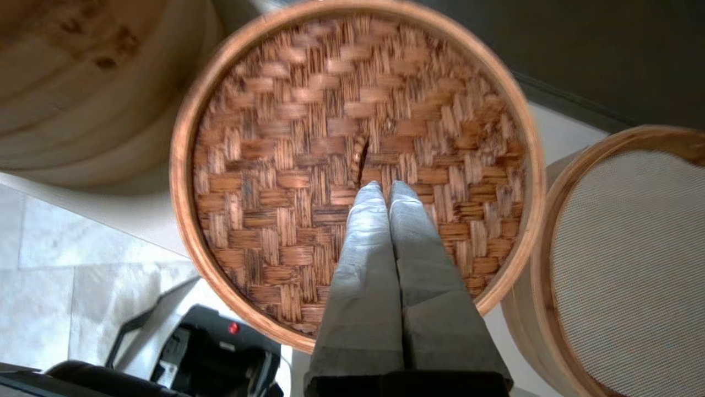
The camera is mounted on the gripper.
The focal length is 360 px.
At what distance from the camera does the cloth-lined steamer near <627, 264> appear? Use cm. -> Around 33 cm.
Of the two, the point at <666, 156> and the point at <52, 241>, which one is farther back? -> The point at <52, 241>.
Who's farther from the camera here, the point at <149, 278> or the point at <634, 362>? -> The point at <149, 278>.
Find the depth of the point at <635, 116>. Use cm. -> Around 39 cm.
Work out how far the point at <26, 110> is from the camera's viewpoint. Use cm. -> Around 22 cm.
